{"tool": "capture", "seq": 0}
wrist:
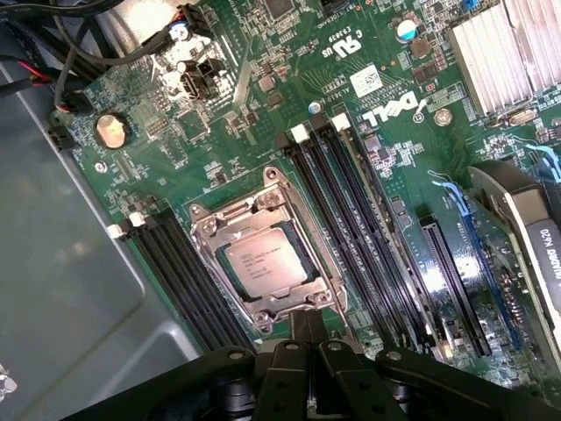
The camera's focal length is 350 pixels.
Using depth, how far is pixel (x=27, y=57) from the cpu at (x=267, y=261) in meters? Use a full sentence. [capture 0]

The real-world distance between pixel (x=27, y=57) and the cpu at (x=267, y=261) is approximately 0.205 m.

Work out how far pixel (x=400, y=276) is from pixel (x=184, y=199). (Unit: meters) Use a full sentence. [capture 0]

Going straight from pixel (x=400, y=276) to pixel (x=184, y=199) covers 0.139 m.

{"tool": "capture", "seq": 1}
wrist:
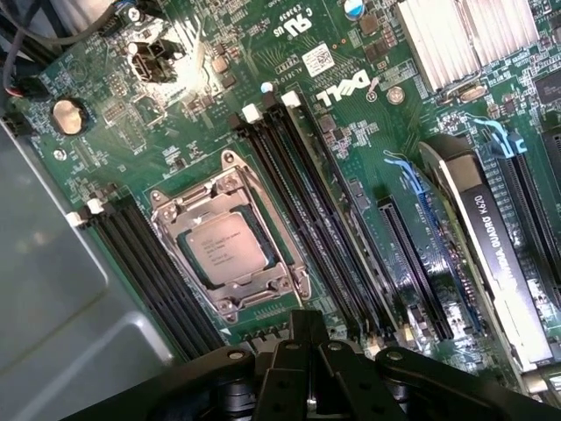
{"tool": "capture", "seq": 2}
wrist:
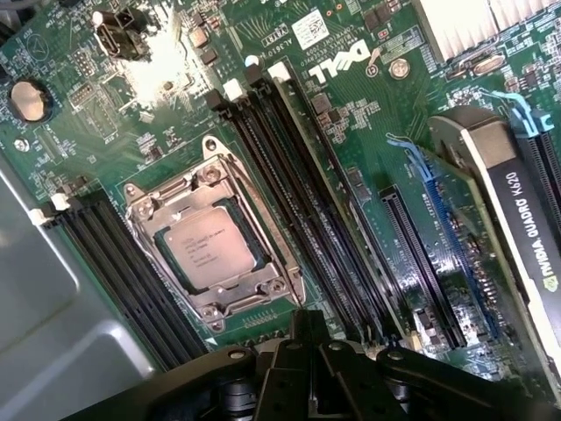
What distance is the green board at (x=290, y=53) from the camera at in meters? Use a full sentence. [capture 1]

The estimated depth of the green board at (x=290, y=53) from the camera is 0.172 m.

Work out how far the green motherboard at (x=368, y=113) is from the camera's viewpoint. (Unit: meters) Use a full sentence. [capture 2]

Along the camera's viewing axis, the green motherboard at (x=368, y=113) is 0.155 m out.

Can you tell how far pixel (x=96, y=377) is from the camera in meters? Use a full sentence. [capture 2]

The distance between the lens and pixel (x=96, y=377) is 0.203 m.

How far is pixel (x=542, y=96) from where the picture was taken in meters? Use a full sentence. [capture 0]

The z-distance from the camera to pixel (x=542, y=96) is 0.157 m.

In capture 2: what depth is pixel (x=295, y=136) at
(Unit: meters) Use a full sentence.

Pixel (x=295, y=136) sits 0.159 m from the camera.

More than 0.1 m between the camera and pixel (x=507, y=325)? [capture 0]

Yes

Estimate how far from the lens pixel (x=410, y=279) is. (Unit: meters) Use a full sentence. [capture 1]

In camera coordinates, pixel (x=410, y=279) has a depth of 0.197 m.

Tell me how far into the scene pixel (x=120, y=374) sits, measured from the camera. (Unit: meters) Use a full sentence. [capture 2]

Along the camera's viewing axis, pixel (x=120, y=374) is 0.218 m out.

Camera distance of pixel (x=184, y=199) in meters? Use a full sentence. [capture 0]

Pixel (x=184, y=199) is at a depth of 0.219 m.

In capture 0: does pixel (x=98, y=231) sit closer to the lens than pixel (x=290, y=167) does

No

